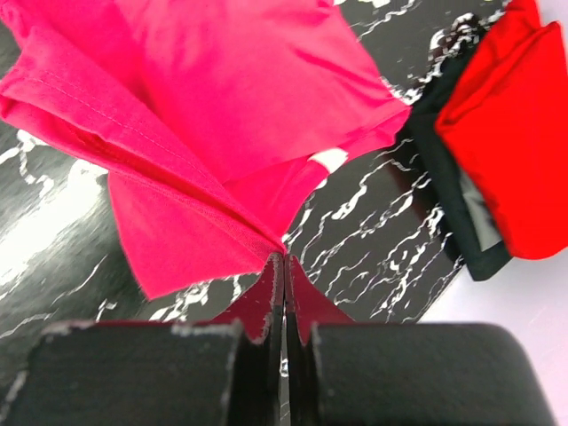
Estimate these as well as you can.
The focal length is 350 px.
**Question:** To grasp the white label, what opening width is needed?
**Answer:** Best guess: 0.022m.

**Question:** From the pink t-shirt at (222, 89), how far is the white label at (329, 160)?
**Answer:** approx 0.120m

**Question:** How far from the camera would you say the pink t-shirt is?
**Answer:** Approximately 0.298m.

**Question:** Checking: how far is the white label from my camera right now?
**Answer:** 0.343m from the camera.

